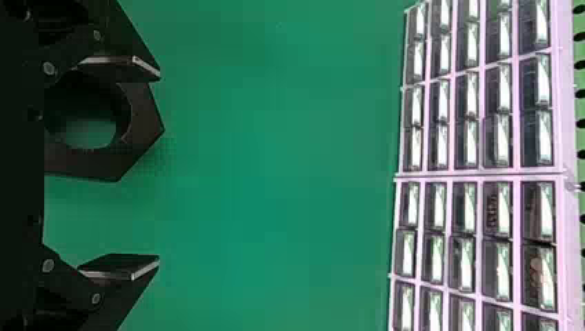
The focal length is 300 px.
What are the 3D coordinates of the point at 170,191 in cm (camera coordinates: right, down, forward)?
(-13.0, 2.4, 31.3)

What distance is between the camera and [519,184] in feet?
1.25

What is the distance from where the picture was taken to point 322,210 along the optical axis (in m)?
0.42

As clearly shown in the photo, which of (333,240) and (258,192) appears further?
(333,240)

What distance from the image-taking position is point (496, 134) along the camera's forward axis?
0.41 meters

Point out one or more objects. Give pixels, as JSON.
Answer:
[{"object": "nut", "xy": [144, 127]}]

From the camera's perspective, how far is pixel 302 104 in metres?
0.42

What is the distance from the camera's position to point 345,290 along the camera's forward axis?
43.7 cm

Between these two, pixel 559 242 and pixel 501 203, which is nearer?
pixel 559 242

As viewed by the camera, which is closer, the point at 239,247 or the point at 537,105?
the point at 239,247

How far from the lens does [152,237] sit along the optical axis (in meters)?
0.30

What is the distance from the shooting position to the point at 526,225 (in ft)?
1.21

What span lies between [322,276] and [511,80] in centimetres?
38.0

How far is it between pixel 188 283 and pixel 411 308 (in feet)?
1.10

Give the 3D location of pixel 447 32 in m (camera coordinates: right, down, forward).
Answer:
(0.256, -0.227, 0.492)

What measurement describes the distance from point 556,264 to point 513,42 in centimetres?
30.1

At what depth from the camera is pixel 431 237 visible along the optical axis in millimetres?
452

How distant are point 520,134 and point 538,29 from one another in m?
0.14
